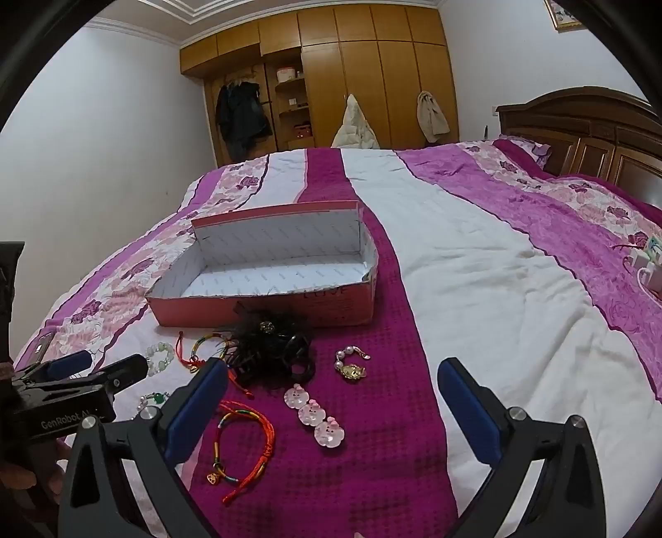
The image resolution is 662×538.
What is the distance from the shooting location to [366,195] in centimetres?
68.2

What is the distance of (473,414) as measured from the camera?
7.0 cm

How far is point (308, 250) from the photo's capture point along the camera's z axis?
38.4 centimetres

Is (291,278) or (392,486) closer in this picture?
(392,486)

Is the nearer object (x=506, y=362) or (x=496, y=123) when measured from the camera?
(x=506, y=362)

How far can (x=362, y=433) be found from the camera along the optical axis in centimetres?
15.0

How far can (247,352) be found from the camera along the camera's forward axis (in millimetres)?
192

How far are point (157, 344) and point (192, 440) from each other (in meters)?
0.24

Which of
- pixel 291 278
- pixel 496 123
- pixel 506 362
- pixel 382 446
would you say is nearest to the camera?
pixel 382 446

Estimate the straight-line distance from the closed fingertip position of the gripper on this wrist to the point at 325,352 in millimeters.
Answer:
94

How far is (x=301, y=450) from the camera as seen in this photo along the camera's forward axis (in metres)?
0.14

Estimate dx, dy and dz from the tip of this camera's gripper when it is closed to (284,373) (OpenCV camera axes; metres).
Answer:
(-0.039, 0.032, 0.063)

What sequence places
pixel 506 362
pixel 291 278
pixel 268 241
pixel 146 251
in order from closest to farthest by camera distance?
1. pixel 506 362
2. pixel 291 278
3. pixel 268 241
4. pixel 146 251

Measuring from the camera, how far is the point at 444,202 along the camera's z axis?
1.833 feet

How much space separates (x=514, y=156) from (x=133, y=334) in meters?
1.69

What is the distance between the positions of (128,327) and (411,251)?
0.43 meters

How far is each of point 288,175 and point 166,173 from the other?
1.73 m

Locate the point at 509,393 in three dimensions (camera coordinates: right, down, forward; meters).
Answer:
(0.136, 0.081, 0.146)

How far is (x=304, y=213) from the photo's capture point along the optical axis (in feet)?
1.14

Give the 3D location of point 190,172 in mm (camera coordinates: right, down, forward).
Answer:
(-1556, -1266, 2270)

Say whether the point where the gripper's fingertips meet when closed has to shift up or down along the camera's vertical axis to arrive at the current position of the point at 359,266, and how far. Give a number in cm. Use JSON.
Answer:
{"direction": "up", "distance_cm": 6.5}

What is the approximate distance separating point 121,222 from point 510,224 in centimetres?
223.8

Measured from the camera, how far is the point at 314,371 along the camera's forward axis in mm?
203

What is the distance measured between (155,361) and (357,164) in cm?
112.0

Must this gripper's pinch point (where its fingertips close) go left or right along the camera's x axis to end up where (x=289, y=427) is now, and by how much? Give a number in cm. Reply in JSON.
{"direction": "left", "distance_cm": 3.1}

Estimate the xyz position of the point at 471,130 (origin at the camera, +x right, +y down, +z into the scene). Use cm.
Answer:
(137.6, -155.3, 187.2)

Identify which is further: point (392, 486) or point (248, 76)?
point (248, 76)
